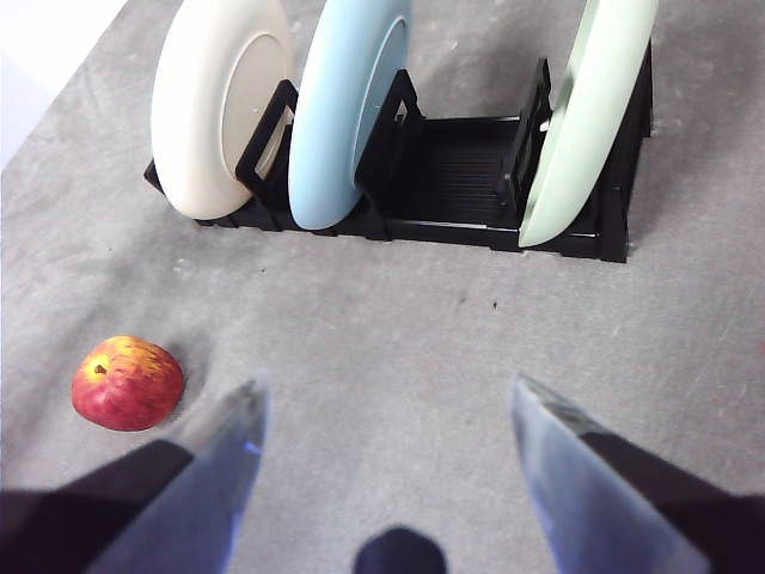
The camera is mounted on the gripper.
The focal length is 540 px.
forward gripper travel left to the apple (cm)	23
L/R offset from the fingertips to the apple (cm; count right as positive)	-19
